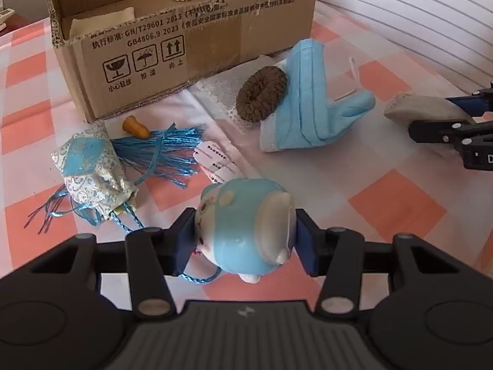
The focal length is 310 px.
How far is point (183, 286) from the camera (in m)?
0.158
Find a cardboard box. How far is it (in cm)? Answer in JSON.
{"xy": [254, 8], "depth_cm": 26.3}
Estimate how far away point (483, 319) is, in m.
0.044
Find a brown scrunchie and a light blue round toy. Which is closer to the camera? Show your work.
Brown scrunchie: pixel (261, 93), depth ≈ 22.8 cm
Light blue round toy: pixel (245, 219), depth ≈ 12.2 cm
Comparison: 12.2 < 22.8
Answer: light blue round toy
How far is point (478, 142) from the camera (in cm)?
15.8
